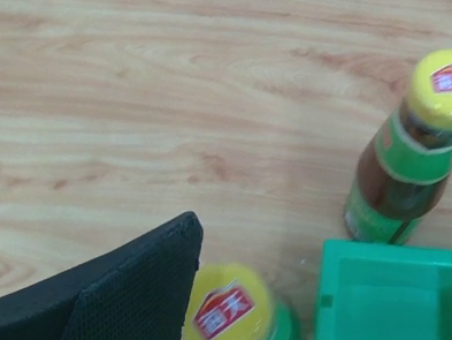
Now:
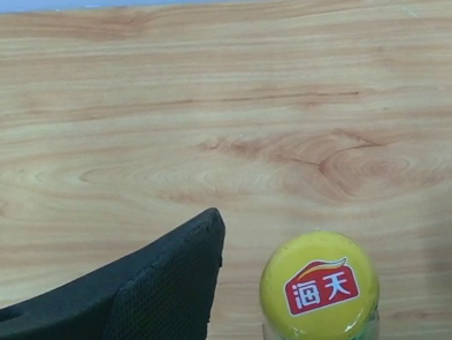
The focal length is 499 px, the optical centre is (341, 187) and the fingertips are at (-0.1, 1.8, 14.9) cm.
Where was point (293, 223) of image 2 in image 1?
[364, 125]
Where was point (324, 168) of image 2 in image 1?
[395, 87]
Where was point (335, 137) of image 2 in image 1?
[407, 64]
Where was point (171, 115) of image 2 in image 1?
[271, 23]
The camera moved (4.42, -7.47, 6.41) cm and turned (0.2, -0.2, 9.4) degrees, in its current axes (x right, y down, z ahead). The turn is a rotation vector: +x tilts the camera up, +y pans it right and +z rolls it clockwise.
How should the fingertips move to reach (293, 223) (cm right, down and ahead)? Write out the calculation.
Match in image 1: (364, 125)
Lens distortion: small
Without the rotation = (364, 125) rotated by (-0.2, 0.2, -9.4) degrees = (355, 124)
Parallax in y = 124 - 223 = -99 px
Pixels from centre = 124 - 187 = -63 px
Depth = (focal length × move down - pixels from centre × move ahead) / parallax = (499 × (-7.47) - (-63) × 6.41) / (-99) = (-3727.53 - (-403.83)) / (-99) = -3323.7 / (-99) = 33.6 cm
Right of the camera = (x - centre x) × depth / focal length = (293 - 341) × 33.6 / 499 = -3.2 cm
Down from the camera = (y - centre y) × depth / focal length = (223 - 187) × 33.6 / 499 = 2.4 cm
From the fingertips = (right, down, depth) - fingertips = (-3.2, 2.4, 33.6) - (-0.1, 1.8, 14.9) = (-3.1, 0.6, 18.7) cm
Between the fingers? no
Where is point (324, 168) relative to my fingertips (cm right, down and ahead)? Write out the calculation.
Match in image 1: (395, 87)
Lens distortion: small
Without the rotation = (395, 87) rotated by (-0.2, 0.2, -9.4) degrees = (380, 81)
Parallax in y = 81 - 168 = -87 px
Pixels from centre = 81 - 187 = -106 px
Depth = (focal length × move down - pixels from centre × move ahead) / parallax = (499 × (-7.47) - (-106) × 6.41) / (-87) = (-3727.53 - (-679.46)) / (-87) = -3048.07 / (-87) = 35.0 cm
Right of the camera = (x - centre x) × depth / focal length = (324 - 341) × 35.0 / 499 = -1.2 cm
Down from the camera = (y - centre y) × depth / focal length = (168 - 187) × 35.0 / 499 = -1.3 cm
From the fingertips = (right, down, depth) - fingertips = (-1.2, -1.3, 35.0) - (-0.1, 1.8, 14.9) = (-1.1, -3.1, 20.1) cm
Between the fingers? no
